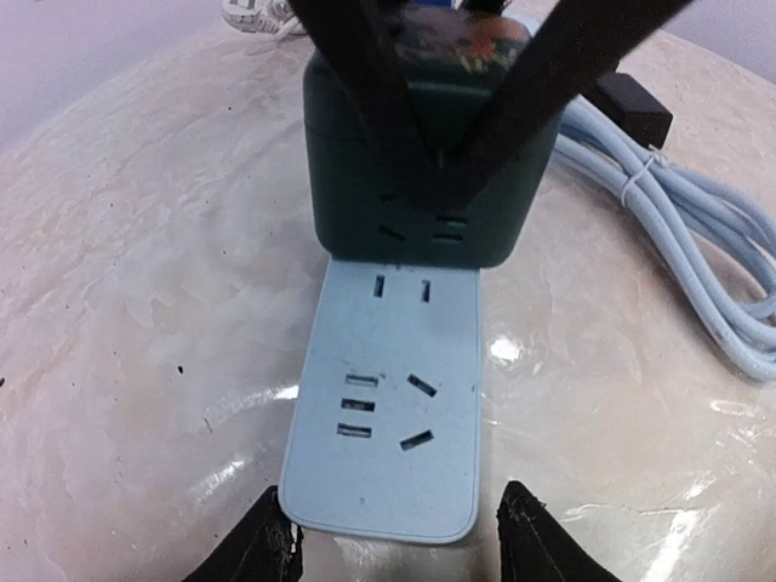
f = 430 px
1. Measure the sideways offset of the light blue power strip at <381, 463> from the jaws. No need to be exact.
3 mm left
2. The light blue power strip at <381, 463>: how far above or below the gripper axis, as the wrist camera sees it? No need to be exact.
20 mm up
